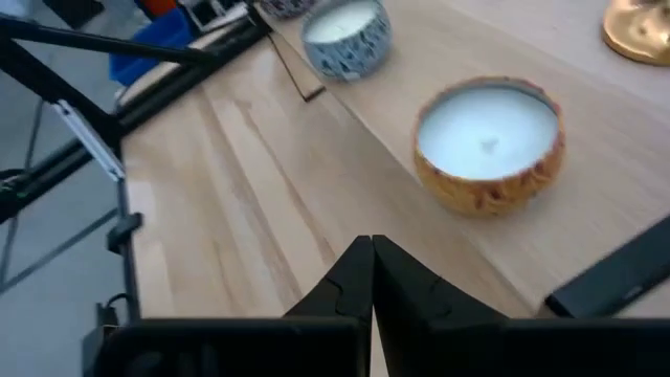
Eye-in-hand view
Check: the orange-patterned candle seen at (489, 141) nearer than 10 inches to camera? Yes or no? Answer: Yes
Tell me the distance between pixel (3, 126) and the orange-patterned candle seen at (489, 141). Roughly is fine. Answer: 172 inches
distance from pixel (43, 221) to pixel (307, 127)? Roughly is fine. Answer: 100 inches
